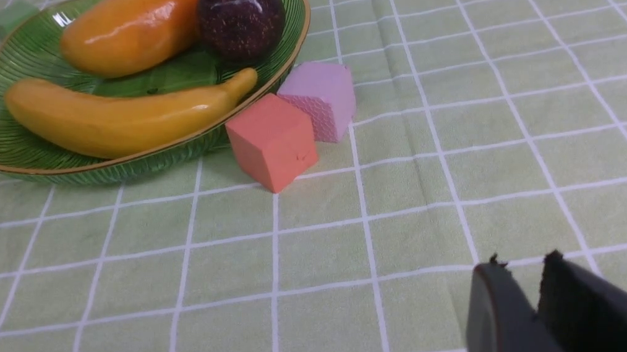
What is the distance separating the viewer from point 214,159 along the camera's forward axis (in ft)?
1.139

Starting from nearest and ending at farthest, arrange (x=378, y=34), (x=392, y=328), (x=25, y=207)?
1. (x=392, y=328)
2. (x=25, y=207)
3. (x=378, y=34)

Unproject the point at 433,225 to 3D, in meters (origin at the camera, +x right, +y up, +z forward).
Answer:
(0.060, -0.024, 0.281)

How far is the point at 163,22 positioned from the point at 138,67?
3.9 centimetres

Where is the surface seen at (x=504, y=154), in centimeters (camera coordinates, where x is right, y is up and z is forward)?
(10.3, 1.2, 30.6)

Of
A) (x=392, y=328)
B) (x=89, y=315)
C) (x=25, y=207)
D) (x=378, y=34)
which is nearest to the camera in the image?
(x=392, y=328)

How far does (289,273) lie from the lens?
275mm

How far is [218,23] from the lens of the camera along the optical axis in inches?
14.42

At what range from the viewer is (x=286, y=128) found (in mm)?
299

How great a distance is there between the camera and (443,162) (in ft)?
1.019

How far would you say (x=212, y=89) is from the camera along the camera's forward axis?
0.348 meters

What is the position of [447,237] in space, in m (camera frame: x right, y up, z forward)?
(0.065, -0.030, 0.274)

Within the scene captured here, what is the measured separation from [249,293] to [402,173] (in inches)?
4.17

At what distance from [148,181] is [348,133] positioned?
12.6cm

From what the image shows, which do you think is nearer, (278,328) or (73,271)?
(278,328)

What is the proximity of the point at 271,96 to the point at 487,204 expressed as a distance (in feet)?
0.433

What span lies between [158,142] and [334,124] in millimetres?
106

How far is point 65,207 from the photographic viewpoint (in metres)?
0.340

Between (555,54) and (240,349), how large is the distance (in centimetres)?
26.6

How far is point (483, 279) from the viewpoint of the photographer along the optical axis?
104 mm

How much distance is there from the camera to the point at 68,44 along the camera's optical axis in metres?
0.390

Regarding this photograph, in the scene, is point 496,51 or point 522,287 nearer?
point 522,287

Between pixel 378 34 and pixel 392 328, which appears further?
pixel 378 34
